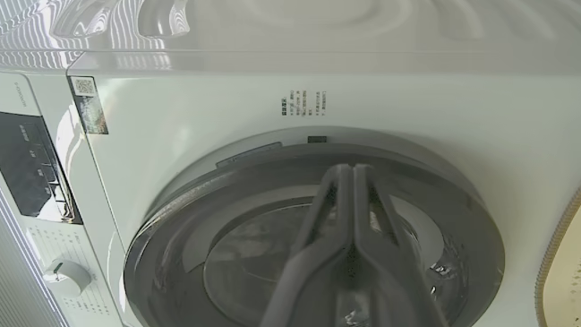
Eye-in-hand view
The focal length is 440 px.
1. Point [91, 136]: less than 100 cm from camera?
yes
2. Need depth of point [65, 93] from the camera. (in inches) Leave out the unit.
18.1
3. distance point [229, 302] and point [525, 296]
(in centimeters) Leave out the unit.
45.5
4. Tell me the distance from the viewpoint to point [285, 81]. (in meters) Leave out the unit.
0.448
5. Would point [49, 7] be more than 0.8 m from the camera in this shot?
no
